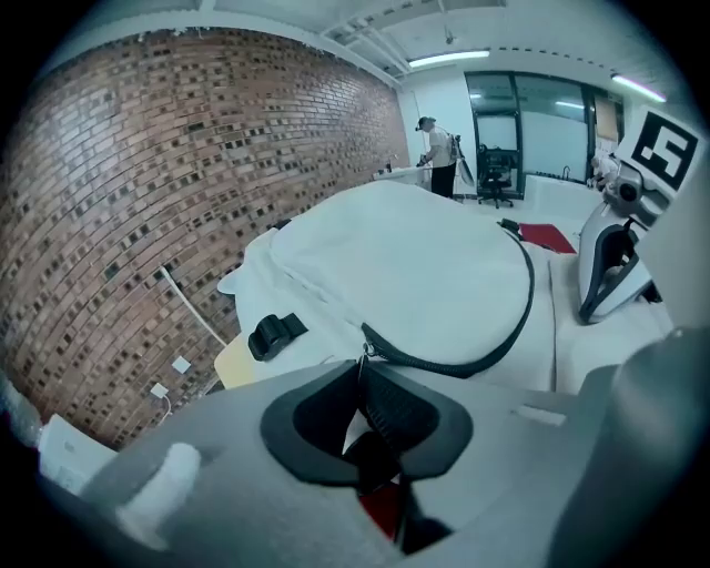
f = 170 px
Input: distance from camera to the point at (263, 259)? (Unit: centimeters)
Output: In camera coordinates, the point at (263, 259) has a depth of 19.7cm.
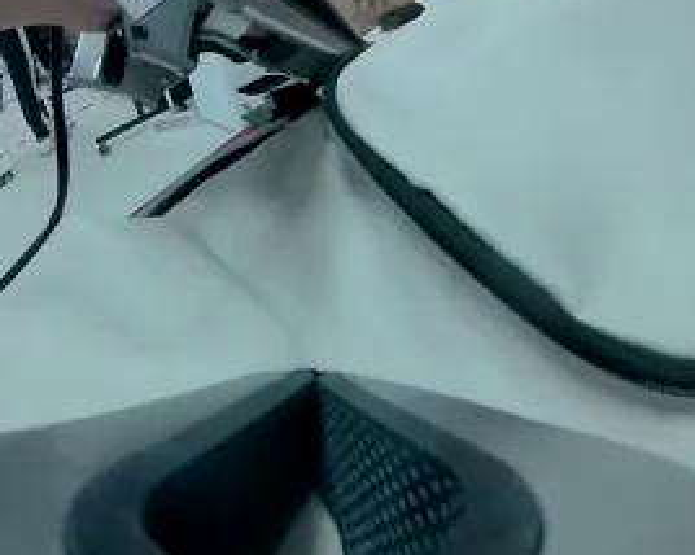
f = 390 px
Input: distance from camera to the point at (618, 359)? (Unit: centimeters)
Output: In camera coordinates, the point at (618, 359) has a depth of 11.4cm.
